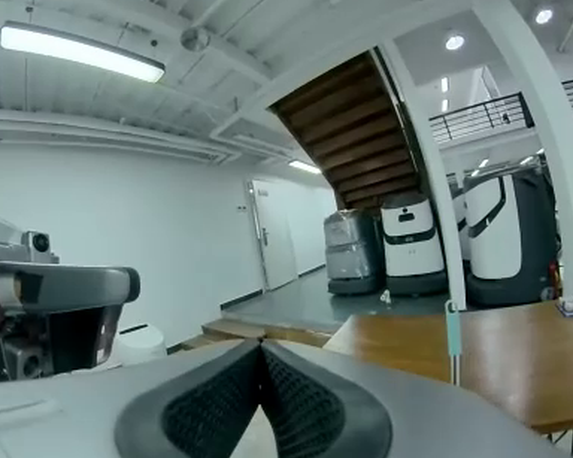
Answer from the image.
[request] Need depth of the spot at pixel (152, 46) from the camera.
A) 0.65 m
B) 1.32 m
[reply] B)
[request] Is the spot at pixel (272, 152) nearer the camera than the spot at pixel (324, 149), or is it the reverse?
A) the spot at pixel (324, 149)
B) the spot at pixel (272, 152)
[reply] A)
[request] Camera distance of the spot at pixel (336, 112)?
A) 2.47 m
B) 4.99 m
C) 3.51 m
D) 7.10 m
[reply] A)
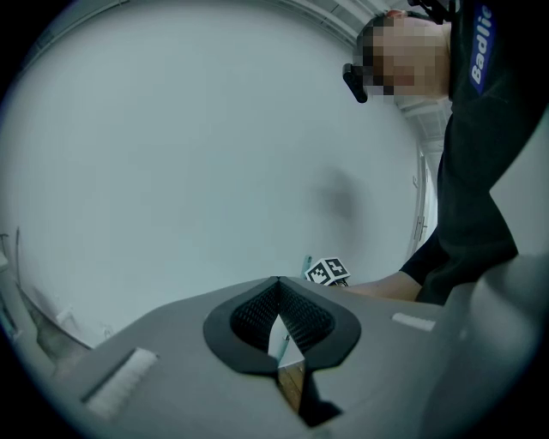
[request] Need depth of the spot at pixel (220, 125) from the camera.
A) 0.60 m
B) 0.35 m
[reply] B)
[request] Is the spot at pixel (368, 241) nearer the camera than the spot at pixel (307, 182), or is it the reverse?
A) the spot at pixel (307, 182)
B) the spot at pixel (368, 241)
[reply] A)
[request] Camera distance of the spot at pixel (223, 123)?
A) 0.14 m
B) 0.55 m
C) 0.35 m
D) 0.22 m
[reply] C)
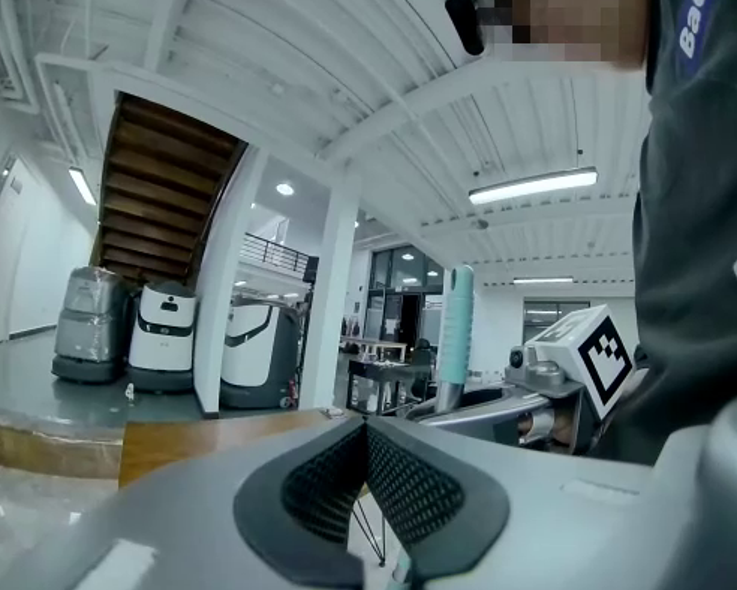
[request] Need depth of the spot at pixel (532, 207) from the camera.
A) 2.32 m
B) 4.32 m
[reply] A)
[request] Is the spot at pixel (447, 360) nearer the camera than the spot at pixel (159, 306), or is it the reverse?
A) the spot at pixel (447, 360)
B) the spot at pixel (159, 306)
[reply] A)
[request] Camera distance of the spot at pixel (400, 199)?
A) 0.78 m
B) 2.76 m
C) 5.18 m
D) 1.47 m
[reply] B)
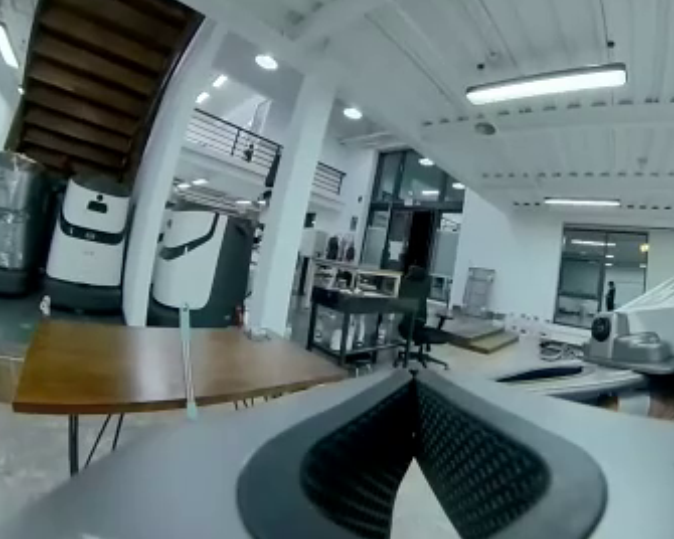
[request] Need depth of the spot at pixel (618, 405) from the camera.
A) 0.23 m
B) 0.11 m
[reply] B)
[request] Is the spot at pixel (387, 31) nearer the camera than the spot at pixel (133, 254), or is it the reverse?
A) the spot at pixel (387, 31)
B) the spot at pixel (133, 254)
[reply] A)
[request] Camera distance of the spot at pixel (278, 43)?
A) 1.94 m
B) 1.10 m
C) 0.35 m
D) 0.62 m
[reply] A)
